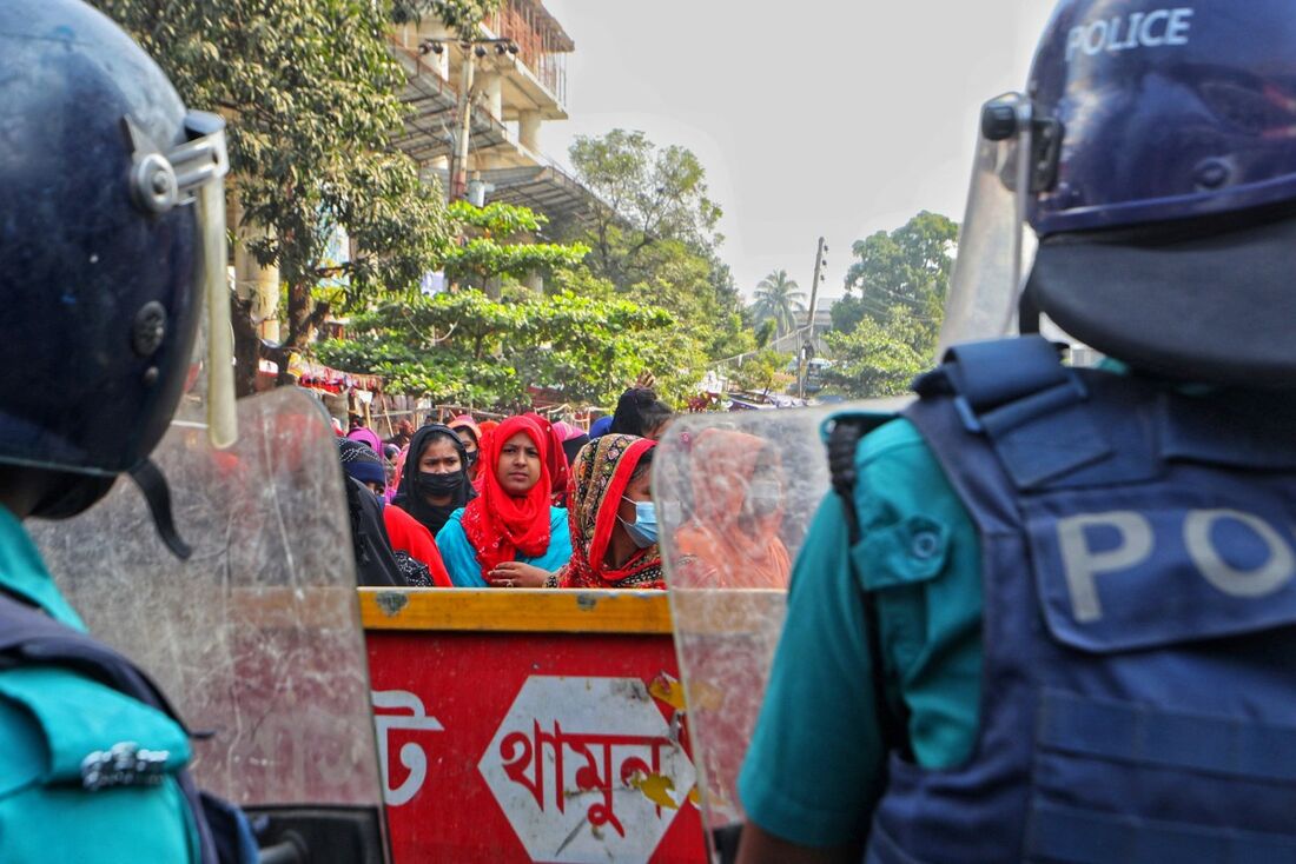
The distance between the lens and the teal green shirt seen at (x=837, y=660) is 6.8 feet.
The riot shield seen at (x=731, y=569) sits 7.7 feet from the camera.
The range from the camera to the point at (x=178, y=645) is 7.6 feet.
